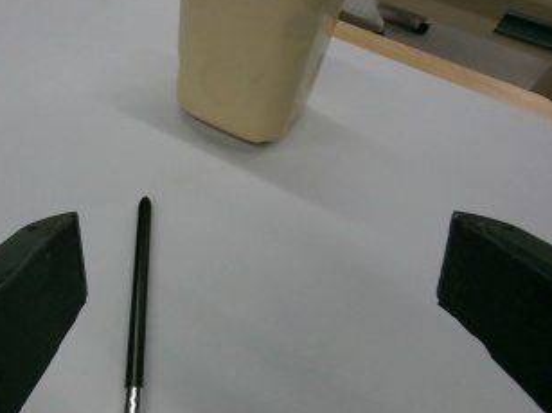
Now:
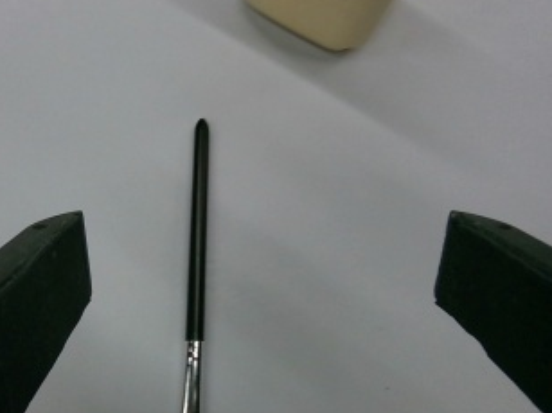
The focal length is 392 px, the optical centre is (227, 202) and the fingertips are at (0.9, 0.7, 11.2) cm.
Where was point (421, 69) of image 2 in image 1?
[330, 156]
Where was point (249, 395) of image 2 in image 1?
out of view
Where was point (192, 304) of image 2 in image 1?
[132, 353]
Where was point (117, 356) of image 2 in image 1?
[54, 411]
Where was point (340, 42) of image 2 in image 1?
[260, 135]
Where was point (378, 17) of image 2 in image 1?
[287, 115]
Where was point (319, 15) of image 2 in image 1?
[239, 114]
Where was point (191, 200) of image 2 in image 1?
[133, 265]
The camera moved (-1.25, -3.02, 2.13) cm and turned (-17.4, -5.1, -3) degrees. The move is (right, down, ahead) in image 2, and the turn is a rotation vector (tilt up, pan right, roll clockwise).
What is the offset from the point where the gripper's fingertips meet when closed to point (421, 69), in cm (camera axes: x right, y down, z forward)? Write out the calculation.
In image 1: (330, 156)
Lens distortion: small
Without the rotation = (330, 156) rotated by (17.4, 5.1, 3) degrees = (385, 31)
Disparity in y = 31 − 69 = -38 px
Pixels from centre = 31 − 202 = -171 px
Depth = (focal length × move down − pixels from centre × move ahead) ÷ disparity = (392 × (-3.02) − (-171) × 2.13) ÷ (-38) = (-1183.84 − (-364.23)) ÷ (-38) = -819.61 ÷ (-38) = 21.6 cm
Right of the camera = (x − centre x) × depth ÷ focal length = (421 − 227) × 21.6 ÷ 392 = 10.7 cm
Down from the camera = (y − centre y) × depth ÷ focal length = (69 − 202) × 21.6 ÷ 392 = -7.3 cm
Offset = (right, down, depth) − fingertips = (10.7, -7.3, 21.6) − (0.9, 0.7, 11.2) = (9.8, -8.0, 10.4) cm
Would the fingertips close on that exact spot? no
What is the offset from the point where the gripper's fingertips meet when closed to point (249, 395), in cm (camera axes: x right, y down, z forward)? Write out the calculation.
In image 1: out of view, so can't triangulate
Depth ≈ 14.6 cm
Right of the camera = (x − centre x) × depth ÷ focal length = (249 − 227) × 14.6 ÷ 392 = 0.8 cm
Down from the camera = (y − centre y) × depth ÷ focal length = (395 − 202) × 14.6 ÷ 392 = 7.2 cm
Offset = (right, down, depth) − fingertips = (0.8, 7.2, 14.6) − (0.9, 0.7, 11.2) = (-0.1, 6.5, 3.4) cm
Would the fingertips close on that exact spot? no
